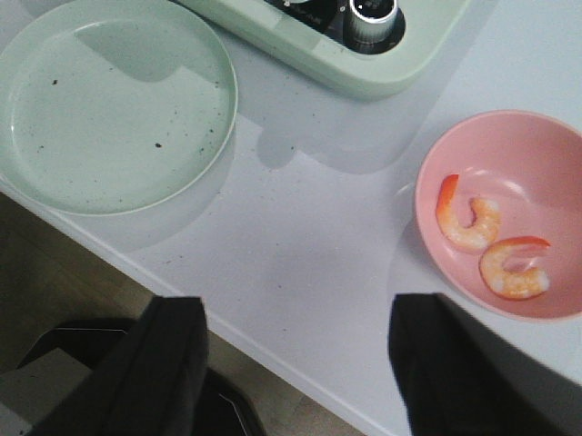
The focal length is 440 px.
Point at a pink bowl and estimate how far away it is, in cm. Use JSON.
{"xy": [516, 158], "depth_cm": 32.2}
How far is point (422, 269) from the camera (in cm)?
32.2
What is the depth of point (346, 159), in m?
0.35
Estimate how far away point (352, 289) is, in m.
0.32
